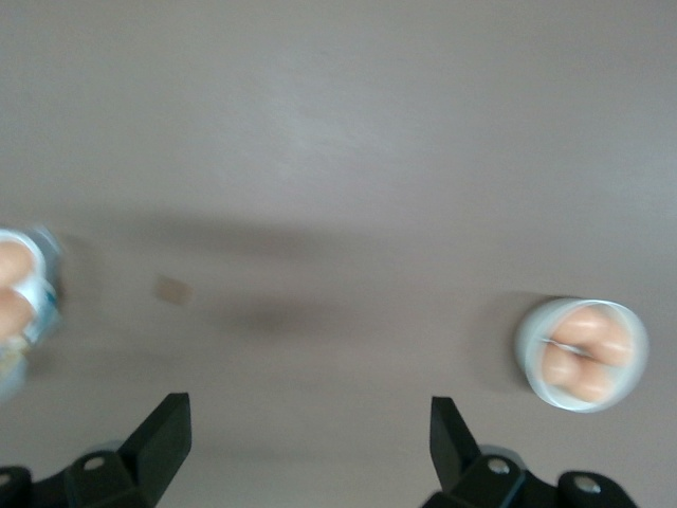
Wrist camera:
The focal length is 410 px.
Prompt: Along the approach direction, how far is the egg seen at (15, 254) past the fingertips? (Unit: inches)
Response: about 7.1 in

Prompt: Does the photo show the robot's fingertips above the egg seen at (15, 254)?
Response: no

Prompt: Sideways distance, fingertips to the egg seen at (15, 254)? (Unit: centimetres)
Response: left by 25.7 cm

